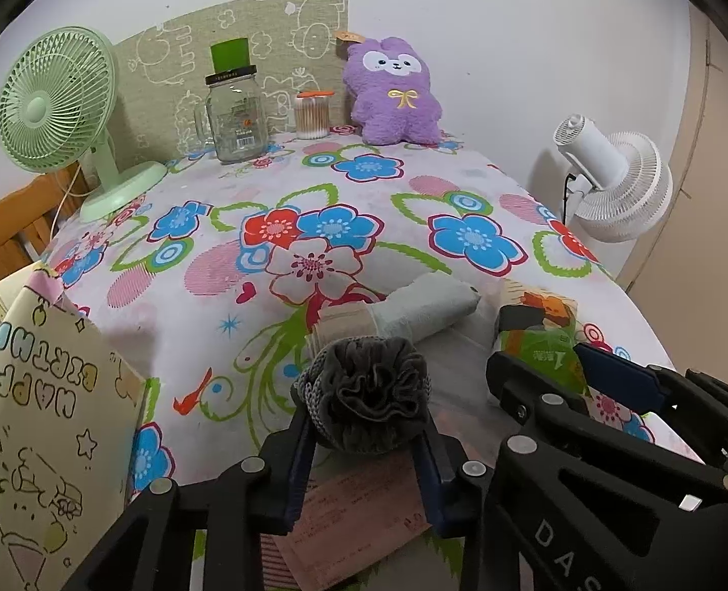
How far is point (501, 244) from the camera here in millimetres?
236

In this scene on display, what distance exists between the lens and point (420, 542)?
3.70 inches

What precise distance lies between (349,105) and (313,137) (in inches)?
4.52

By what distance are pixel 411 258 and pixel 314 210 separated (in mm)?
107

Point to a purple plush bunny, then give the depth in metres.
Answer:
(396, 93), 0.380 metres

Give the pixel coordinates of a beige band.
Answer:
[344,321]

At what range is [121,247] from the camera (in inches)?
10.20

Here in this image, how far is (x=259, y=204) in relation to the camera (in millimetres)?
288

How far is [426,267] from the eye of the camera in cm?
21.3

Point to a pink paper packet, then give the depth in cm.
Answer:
(358, 520), 9.6 cm

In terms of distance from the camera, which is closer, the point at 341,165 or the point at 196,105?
the point at 341,165

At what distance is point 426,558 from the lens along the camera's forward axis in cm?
8.8

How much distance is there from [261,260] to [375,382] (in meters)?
0.160

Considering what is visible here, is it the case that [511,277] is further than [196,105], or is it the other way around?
[196,105]

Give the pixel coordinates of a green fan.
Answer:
(61, 111)

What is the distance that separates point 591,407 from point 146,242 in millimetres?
388

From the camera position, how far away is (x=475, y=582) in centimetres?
3.6

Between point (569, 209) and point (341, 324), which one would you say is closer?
point (341, 324)

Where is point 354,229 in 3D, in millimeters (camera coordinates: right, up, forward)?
(-8, 54, 248)

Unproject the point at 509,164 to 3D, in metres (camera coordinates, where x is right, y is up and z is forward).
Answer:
(0.339, 0.317, 0.631)

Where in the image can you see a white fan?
(616,183)

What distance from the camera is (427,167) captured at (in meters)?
0.350
